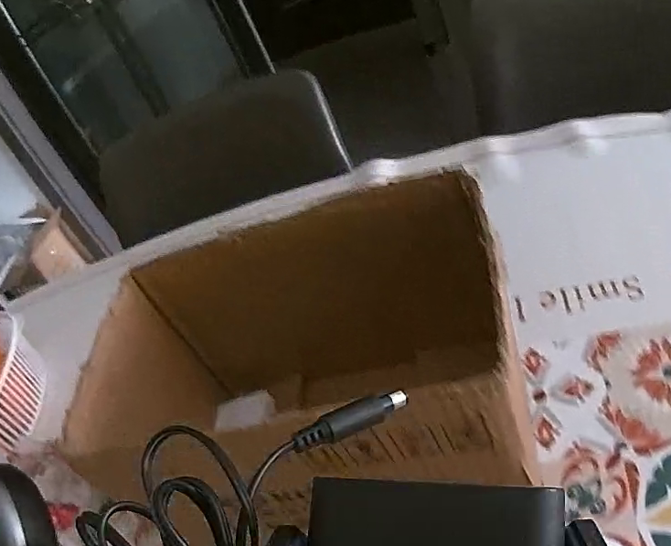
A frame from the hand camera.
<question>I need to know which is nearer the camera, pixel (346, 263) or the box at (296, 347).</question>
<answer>pixel (346, 263)</answer>
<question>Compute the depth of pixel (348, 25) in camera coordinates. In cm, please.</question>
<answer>311.3</answer>
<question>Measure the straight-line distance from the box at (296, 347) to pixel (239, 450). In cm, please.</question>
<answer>17.3</answer>
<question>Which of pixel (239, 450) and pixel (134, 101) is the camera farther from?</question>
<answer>pixel (134, 101)</answer>
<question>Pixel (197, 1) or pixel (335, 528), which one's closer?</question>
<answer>pixel (335, 528)</answer>
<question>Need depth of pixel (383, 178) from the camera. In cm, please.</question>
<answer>60.7</answer>
